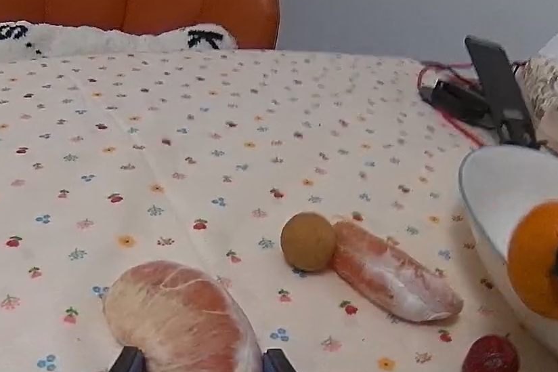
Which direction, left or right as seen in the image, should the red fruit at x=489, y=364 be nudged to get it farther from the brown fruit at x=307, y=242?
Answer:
Right.
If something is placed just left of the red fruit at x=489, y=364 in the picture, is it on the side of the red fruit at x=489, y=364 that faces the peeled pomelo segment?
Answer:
Yes.
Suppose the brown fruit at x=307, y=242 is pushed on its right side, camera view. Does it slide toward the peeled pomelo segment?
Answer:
Yes.
